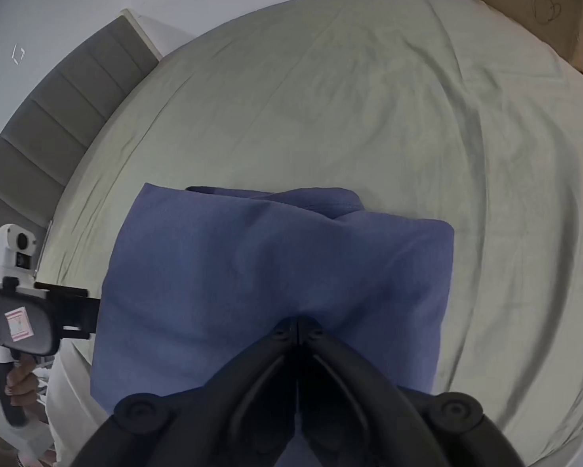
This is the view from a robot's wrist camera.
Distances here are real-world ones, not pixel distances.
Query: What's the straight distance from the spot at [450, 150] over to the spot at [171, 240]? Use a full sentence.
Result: The spot at [171, 240] lies at a distance from the spot at [450, 150] of about 8.5 inches.
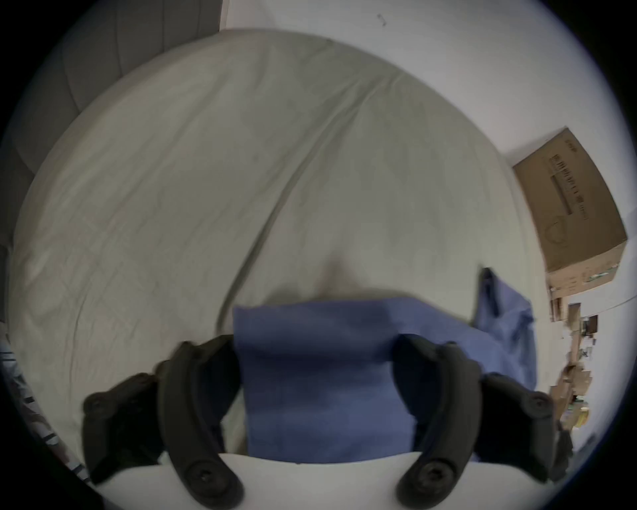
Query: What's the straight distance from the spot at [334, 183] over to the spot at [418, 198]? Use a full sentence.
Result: The spot at [418, 198] lies at a distance from the spot at [334, 183] of about 3.4 inches.
